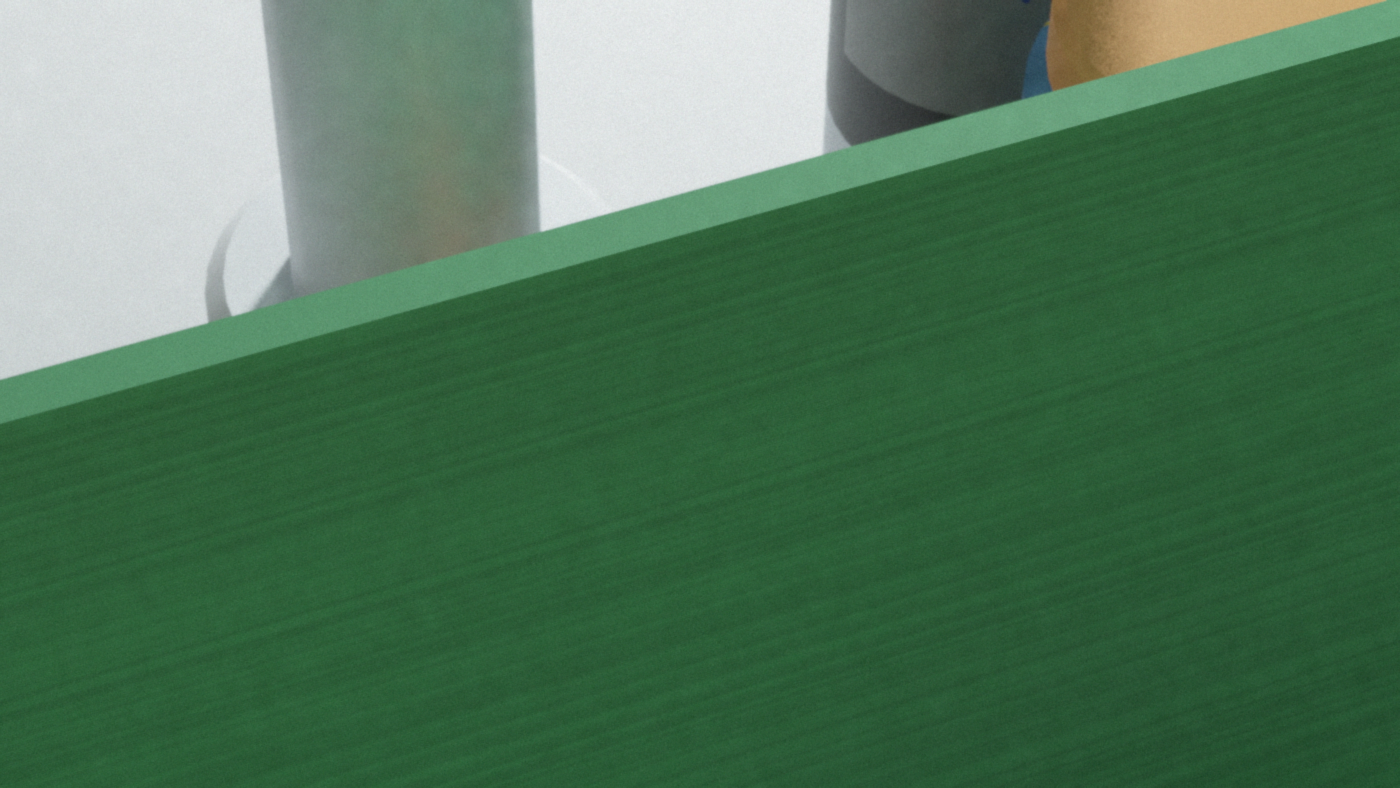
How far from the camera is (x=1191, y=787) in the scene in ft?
1.670

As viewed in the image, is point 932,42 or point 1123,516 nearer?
point 1123,516

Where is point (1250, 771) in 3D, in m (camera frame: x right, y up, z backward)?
(0.085, -0.058, -0.512)

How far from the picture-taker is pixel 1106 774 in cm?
49.6

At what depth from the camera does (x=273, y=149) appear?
0.699m

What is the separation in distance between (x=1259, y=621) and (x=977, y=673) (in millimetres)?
47

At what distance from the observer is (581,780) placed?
0.444m

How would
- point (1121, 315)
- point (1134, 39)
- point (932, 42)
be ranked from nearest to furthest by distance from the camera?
point (1121, 315) < point (1134, 39) < point (932, 42)

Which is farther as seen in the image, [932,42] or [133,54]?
[133,54]

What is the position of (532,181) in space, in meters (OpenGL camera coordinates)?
(-0.030, 0.039, -0.602)

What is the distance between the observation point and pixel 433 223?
588 millimetres

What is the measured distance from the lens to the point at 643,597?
42.0 cm

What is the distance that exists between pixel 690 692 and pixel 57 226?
0.940 feet

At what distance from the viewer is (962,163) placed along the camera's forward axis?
1.259 ft

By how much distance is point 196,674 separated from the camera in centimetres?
39.7

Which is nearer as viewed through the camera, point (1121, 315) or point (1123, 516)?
point (1121, 315)

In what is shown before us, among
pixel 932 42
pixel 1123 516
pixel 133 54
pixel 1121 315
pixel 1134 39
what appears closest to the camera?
pixel 1121 315

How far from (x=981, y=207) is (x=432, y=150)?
0.201 m

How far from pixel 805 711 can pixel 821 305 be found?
8.1cm

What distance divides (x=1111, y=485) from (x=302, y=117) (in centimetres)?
19.2

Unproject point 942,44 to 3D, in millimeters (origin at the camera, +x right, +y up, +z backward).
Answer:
(44, 64, -608)

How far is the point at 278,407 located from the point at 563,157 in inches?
13.14

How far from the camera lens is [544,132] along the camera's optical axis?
0.703m
